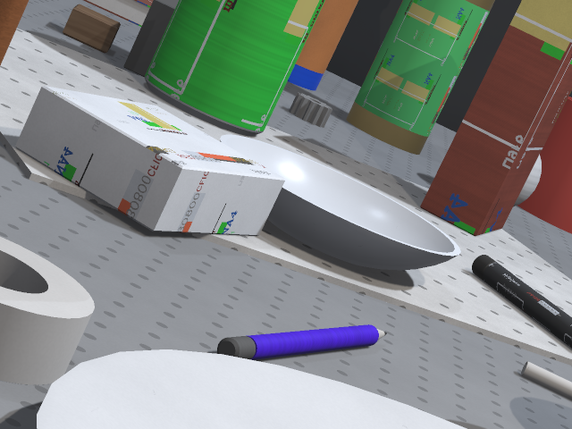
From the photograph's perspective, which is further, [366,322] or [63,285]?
[366,322]

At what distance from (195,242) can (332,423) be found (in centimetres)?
20.1

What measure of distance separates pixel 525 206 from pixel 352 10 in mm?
222

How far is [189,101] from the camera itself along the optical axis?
0.920 m

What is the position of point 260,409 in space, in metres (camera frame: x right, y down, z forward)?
(-0.007, 0.051, 0.443)

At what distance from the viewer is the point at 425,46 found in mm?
1217

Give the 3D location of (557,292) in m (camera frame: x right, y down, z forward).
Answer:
(0.147, 0.042, 0.917)

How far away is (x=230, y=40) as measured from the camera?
91.3 centimetres

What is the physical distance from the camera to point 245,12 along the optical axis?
91.0cm

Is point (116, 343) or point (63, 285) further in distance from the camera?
point (116, 343)

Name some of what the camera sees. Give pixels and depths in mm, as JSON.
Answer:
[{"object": "pen", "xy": [299, 341], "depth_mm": 554}, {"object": "box", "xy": [148, 164], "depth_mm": 625}]

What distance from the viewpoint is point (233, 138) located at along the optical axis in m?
0.766

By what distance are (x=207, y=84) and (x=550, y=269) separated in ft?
0.761

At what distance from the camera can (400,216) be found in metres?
0.796

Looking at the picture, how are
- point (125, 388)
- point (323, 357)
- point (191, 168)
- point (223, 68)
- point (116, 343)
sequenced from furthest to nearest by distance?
point (223, 68), point (191, 168), point (323, 357), point (116, 343), point (125, 388)

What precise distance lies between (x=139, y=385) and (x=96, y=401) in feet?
0.089

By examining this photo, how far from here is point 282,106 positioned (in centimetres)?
116.0

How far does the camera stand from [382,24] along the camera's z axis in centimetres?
154.0
